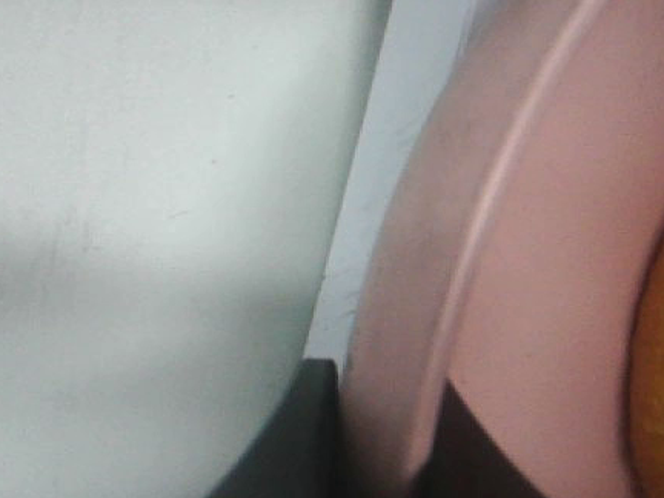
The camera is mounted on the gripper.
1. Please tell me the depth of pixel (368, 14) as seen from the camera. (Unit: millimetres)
Pixel (368, 14) sits about 188 mm away.
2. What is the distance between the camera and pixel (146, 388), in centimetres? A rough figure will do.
18 cm, roughly.
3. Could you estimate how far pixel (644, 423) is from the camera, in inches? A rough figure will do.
Roughly 6 in from the viewpoint.
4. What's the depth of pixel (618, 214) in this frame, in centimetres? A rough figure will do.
Looks like 16 cm.
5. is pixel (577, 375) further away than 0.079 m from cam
yes
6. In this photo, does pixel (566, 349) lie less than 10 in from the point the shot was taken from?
yes
